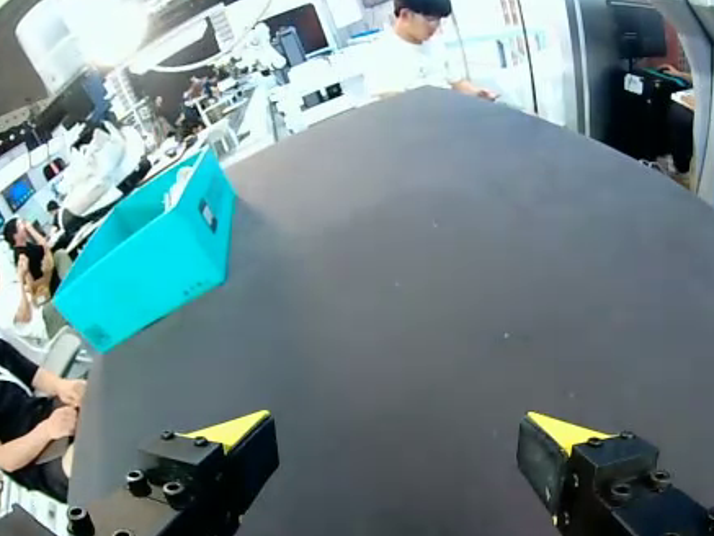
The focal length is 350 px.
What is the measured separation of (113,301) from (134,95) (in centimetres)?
617.0

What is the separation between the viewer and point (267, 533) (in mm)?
206

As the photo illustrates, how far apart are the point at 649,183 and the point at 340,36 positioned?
6.09 m

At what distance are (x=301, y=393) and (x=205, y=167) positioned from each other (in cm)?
50.2

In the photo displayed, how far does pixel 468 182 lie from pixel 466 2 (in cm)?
411.0

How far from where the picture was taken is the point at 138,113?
15.123 feet

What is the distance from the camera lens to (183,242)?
438 mm

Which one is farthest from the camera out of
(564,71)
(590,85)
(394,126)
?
(564,71)

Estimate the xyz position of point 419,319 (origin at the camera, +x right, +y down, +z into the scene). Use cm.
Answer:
(5.8, 4.9, 32.0)

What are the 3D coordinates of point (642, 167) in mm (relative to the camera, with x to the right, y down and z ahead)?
(421, -162, 371)

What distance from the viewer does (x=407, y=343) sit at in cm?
30.3

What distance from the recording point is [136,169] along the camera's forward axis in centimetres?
189.4

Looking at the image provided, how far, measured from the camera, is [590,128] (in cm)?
152.8

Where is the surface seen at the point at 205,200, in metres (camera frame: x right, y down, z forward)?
(-0.262, -0.117, 0.547)

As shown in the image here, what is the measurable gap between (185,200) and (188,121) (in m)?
4.31

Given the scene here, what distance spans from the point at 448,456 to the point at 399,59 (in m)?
1.53

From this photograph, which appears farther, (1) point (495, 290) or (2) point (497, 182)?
(2) point (497, 182)

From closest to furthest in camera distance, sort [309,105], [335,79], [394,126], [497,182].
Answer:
[497,182] < [394,126] < [335,79] < [309,105]

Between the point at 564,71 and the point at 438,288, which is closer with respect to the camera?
the point at 438,288

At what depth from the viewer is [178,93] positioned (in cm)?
443.1

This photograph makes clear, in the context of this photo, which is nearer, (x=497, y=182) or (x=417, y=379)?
(x=417, y=379)

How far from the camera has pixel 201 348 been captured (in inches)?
15.71

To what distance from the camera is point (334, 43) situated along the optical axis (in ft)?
16.20
